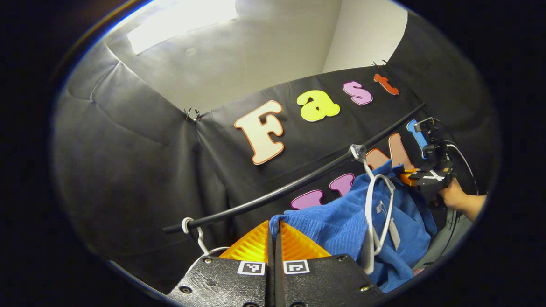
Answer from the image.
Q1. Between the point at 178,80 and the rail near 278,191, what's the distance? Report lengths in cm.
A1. 164.9 cm

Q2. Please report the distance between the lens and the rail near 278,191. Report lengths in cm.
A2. 23.4 cm

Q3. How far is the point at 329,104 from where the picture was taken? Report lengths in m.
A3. 0.739 m

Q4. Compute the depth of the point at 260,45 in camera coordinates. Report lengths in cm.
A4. 116.2 cm

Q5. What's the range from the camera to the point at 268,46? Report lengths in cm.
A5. 120.8 cm

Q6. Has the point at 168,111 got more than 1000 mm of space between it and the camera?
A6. No

